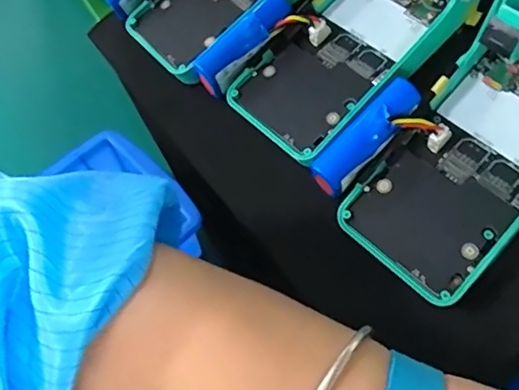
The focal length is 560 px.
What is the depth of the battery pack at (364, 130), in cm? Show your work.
Edge pixels: (413, 85), (318, 185)
Real size ≈ 7.1 cm
Size in pixels = sqrt((413 - 318)^2 + (185 - 85)^2) = 138 px
Distance from the camera = focal length * real size / size in pixels = 560 * 7.1 / 138 = 28.8 cm
